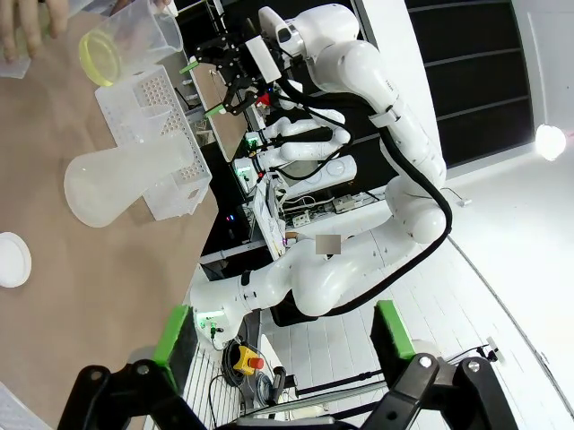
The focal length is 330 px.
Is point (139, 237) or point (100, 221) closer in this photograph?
point (100, 221)

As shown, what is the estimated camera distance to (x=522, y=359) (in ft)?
6.590

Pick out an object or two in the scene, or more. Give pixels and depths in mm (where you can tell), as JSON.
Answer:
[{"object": "flask", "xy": [117, 184], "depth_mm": 360}, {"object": "disc", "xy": [11, 260], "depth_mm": 232}, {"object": "beaker", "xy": [117, 46]}]

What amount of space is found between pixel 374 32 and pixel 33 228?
438.0 centimetres

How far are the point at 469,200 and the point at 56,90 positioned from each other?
4.775 meters

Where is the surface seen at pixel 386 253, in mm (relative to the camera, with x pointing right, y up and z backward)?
(248, -82, -773)

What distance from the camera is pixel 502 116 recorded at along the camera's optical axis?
4259 millimetres

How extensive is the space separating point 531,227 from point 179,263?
4.114 m

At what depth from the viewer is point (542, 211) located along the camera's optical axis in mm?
3293

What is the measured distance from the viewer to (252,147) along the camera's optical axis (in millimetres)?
2308

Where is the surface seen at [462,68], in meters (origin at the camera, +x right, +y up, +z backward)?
(2.592, 2.235, -3.903)

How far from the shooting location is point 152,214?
56.7 centimetres

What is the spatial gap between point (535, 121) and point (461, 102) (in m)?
1.744

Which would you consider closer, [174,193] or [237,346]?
[174,193]

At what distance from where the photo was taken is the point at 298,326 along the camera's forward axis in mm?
3423

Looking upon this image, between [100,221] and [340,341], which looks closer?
[100,221]

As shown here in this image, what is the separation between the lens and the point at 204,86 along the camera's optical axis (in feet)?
5.570

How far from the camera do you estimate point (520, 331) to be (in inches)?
87.75
